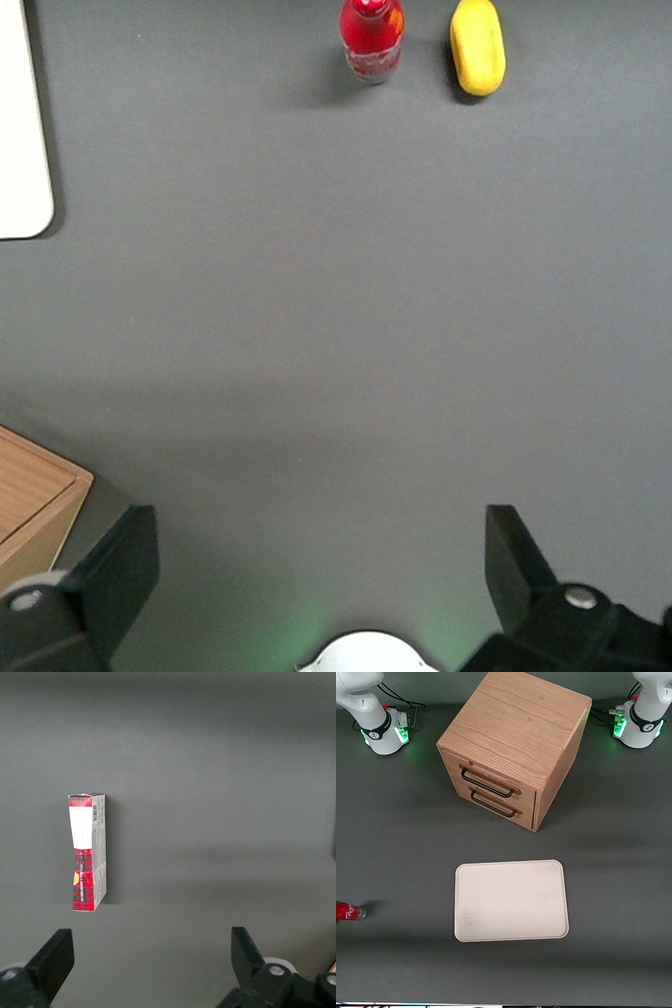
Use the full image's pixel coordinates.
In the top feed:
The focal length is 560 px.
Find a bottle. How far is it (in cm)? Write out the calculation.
Pixel: (371, 30)
Opposite edges: (339, 30), (403, 30)
Size in pixels = 403 - 339 = 64 px
Actual size ≈ 5.0 cm
Depth = focal length × actual size / size in pixels = 560 × 5.0 / 64 = 43.8 cm
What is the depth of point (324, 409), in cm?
62.3
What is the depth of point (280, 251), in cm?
58.9
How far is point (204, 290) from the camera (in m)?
0.600
